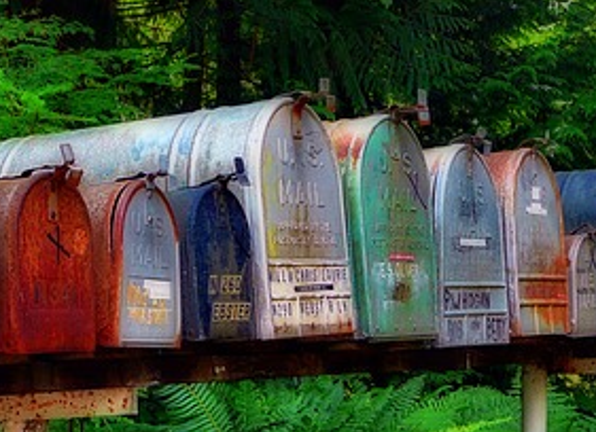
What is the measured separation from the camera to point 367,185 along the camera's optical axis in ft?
7.82

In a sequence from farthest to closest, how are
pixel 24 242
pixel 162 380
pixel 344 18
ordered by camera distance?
pixel 344 18, pixel 162 380, pixel 24 242

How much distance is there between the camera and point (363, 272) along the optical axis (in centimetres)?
236

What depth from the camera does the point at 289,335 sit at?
2187mm

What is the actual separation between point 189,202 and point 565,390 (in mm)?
5393

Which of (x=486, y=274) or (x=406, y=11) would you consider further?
(x=406, y=11)

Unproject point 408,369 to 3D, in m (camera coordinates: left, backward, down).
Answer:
(-0.25, -2.77, 0.35)

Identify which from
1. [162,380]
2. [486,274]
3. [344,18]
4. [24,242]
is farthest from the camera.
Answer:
[344,18]

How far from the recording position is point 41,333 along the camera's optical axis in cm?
187

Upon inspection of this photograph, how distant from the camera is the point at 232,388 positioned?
3.33 meters

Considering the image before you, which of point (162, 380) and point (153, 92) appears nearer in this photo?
point (162, 380)

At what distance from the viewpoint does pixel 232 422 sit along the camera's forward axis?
3.09m

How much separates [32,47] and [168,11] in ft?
7.48

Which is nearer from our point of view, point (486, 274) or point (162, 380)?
point (162, 380)

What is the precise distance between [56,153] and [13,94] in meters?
1.61

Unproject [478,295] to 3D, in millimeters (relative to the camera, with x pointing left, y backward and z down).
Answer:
(-387, -2636, 170)

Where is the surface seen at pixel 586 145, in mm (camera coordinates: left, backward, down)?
(-1626, -6942, -401)

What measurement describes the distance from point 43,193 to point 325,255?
1.89ft

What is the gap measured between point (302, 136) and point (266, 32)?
4.18 meters

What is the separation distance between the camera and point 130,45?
6766mm

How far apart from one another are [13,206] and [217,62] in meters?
5.15

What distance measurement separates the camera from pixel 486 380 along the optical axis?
6.98 meters

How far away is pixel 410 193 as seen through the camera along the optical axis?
2.47 meters
